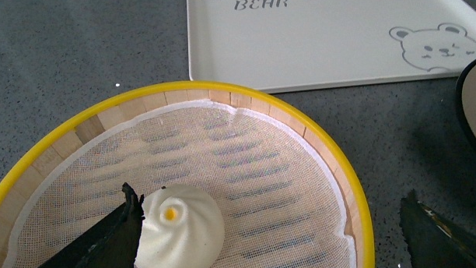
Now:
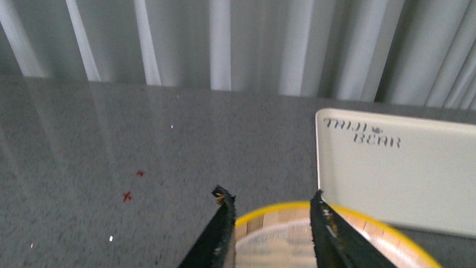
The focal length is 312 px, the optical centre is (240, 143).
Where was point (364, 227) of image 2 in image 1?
[230, 101]
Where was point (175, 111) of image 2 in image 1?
[1, 18]
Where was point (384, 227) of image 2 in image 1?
[253, 95]
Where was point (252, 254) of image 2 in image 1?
[94, 168]
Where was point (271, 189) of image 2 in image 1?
[133, 86]
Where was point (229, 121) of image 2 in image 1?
[79, 17]
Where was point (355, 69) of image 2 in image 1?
out of view
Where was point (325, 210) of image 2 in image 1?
on the gripper
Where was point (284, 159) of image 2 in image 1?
[150, 47]
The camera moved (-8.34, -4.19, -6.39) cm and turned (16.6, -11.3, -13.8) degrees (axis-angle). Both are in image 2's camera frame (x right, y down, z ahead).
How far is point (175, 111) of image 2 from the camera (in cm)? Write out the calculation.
In image 1: (1, 18)
Lens distortion: small
Without the rotation = (1, 18) rotated by (-16.6, 11.3, 13.8) degrees = (120, 85)
Parallax in x = 120 - 175 = -55 px
Pixels from centre = 120 - 240 = -120 px
Depth = (focal length * move right - pixels from centre * move ahead) / parallax = (312 * (-8.34) - (-120) * (-6.39)) / (-55) = (-2602.08 - 766.8) / (-55) = -3368.88 / (-55) = 61.3 cm
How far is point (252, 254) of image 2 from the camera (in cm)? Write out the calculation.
In image 1: (94, 168)
Lens distortion: small
Without the rotation = (94, 168) rotated by (-16.6, 11.3, 13.8) degrees = (146, 229)
Parallax in x = 146 - 252 = -106 px
Pixels from centre = 146 - 240 = -94 px
Depth = (focal length * move right - pixels from centre * move ahead) / parallax = (312 * (-8.34) - (-94) * (-6.39)) / (-106) = (-2602.08 - 600.66) / (-106) = -3202.74 / (-106) = 30.2 cm
